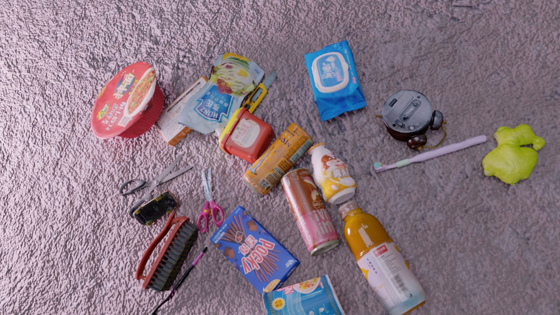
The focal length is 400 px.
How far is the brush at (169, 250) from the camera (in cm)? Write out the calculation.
Edge pixels: (185, 216), (146, 289)
Real span across the view ≈ 15.6 cm
Span in the image = √((185 − 146)² + (289 − 216)²) = 83 px
Depth = focal length × real span ÷ span in the image = 400 × 15.6 ÷ 83 = 75.2 cm
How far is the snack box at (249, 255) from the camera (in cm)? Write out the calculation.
Edge pixels: (224, 221), (284, 281)
Real span across the view ≈ 15.5 cm
Span in the image = √((284 − 224)² + (281 − 221)²) = 85 px
Depth = focal length × real span ÷ span in the image = 400 × 15.5 ÷ 85 = 72.9 cm
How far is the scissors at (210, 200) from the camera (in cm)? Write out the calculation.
Edge pixels: (210, 167), (205, 232)
Real span across the view ≈ 12.8 cm
Span in the image = √((210 − 205)² + (232 − 167)²) = 65 px
Depth = focal length × real span ÷ span in the image = 400 × 12.8 ÷ 65 = 78.8 cm
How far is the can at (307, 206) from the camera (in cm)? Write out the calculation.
Edge pixels: (291, 170), (326, 251)
Real span across the view ≈ 15.5 cm
Span in the image = √((326 − 291)² + (251 − 170)²) = 88 px
Depth = focal length × real span ÷ span in the image = 400 × 15.5 ÷ 88 = 70.5 cm
